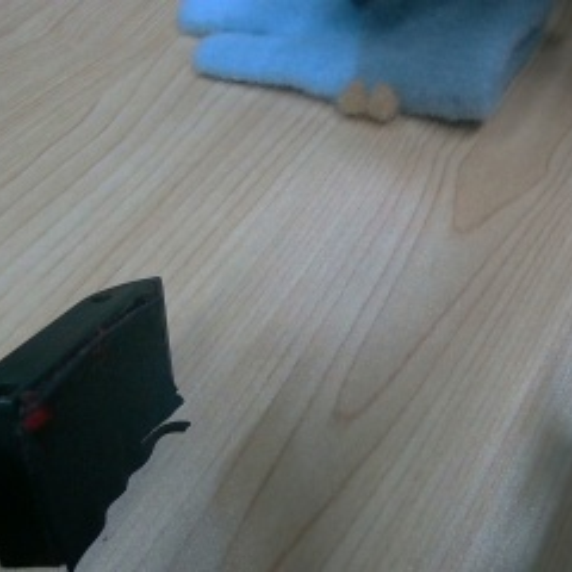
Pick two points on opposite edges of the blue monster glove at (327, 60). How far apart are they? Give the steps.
Physical span ~ 11.2 cm
Opposite edges: (196, 60), (525, 60)
Span in the image = 525 - 196 = 329 px
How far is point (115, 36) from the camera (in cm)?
19.4
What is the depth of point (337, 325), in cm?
12.6
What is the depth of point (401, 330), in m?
0.125
